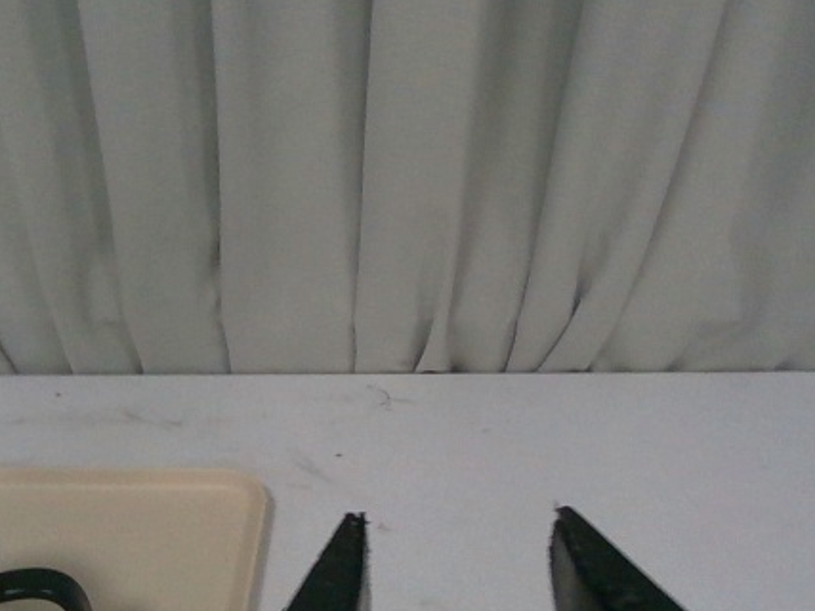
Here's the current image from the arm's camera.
**Question:** Align with the plate at (174, 547): left or right? Tell me briefly.
**Answer:** Left.

**Question:** Give the along-axis distance from the fingertip plane to the plate at (174, 547). (Unit: mm) Tell me briefly.
**Answer:** 257 millimeters more.

